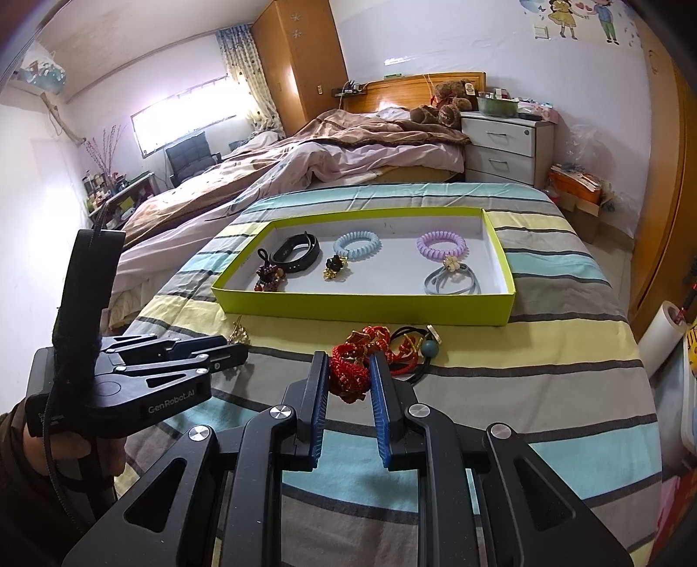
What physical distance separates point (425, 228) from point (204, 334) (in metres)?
0.274

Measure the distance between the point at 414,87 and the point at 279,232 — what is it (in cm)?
187.8

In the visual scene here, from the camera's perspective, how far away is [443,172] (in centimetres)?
112.5

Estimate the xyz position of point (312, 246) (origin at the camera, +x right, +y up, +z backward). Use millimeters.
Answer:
(-38, 52, -300)

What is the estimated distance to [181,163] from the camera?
2.062 metres

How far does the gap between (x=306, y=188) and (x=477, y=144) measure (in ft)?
2.824

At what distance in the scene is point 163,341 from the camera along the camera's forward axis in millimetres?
176

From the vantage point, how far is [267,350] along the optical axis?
21.9 cm

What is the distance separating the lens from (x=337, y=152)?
92.5 centimetres

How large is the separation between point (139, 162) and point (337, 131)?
6.811ft

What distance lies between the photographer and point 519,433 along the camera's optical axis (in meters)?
0.122

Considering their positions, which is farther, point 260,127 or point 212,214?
point 260,127

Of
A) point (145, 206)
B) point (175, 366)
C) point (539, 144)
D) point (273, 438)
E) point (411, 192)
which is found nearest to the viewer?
point (273, 438)

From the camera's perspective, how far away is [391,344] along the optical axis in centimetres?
19.9

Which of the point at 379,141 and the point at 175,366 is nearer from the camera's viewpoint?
the point at 175,366

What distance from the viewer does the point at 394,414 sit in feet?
0.255

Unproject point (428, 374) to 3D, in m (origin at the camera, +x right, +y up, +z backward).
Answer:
(0.056, -0.056, -0.173)
